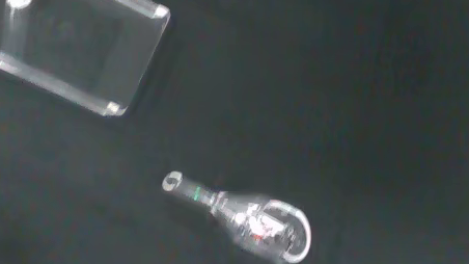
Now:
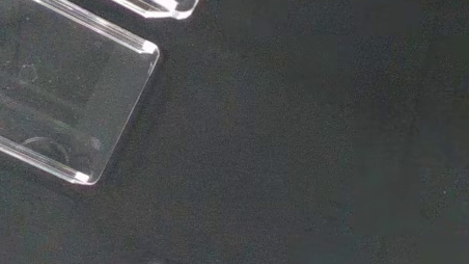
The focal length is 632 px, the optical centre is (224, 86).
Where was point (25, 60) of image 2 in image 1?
[63, 20]
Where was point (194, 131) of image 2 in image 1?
[199, 79]
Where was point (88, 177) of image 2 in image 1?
[116, 109]
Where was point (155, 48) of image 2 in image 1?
[165, 12]
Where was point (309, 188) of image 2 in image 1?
[293, 126]
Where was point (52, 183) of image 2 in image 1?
[89, 115]
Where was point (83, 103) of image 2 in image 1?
[110, 54]
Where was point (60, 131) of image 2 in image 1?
[93, 74]
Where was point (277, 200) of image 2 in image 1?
[267, 133]
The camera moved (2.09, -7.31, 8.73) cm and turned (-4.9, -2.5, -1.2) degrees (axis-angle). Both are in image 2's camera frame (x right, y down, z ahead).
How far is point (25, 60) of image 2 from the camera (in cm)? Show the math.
In image 1: (63, 20)
Lens distortion: small
Without the rotation = (63, 20) rotated by (4.9, 2.5, 1.2) degrees = (92, -37)
Disparity in y = -37 - 60 = -97 px
Pixels from centre = -37 - 86 = -123 px
Depth = (focal length · move down - pixels from centre · move ahead) / disparity = (632 · (-7.31) - (-123) · 8.73) / (-97) = (-4619.92 - (-1073.79)) / (-97) = -3546.13 / (-97) = 36.6 cm
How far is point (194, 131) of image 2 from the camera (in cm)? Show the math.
In image 1: (199, 79)
Lens distortion: small
Without the rotation = (199, 79) rotated by (4.9, 2.5, 1.2) degrees = (227, 25)
Disparity in y = 25 - 131 = -106 px
Pixels from centre = 25 - 86 = -61 px
Depth = (focal length · move down - pixels from centre · move ahead) / disparity = (632 · (-7.31) - (-61) · 8.73) / (-106) = (-4619.92 - (-532.53)) / (-106) = -4087.39 / (-106) = 38.6 cm
